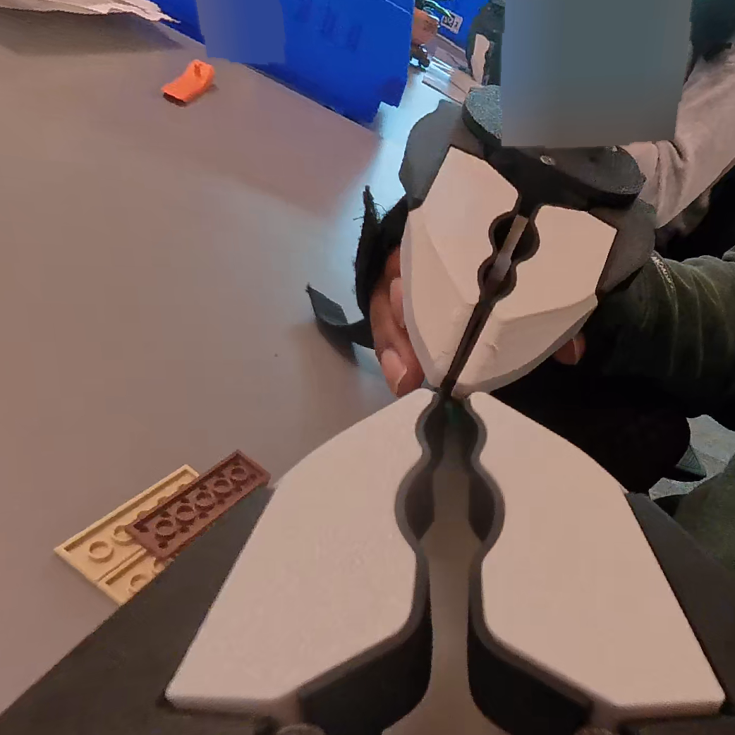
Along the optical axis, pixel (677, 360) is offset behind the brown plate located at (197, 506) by 13.3 centimeters.
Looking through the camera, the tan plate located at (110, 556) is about 18.0 centimeters away.
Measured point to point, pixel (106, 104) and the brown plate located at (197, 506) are 32.0 centimeters apart.
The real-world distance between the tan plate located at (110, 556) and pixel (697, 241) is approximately 109.2 centimeters.
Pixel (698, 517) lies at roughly 24.8 centimeters from the camera.
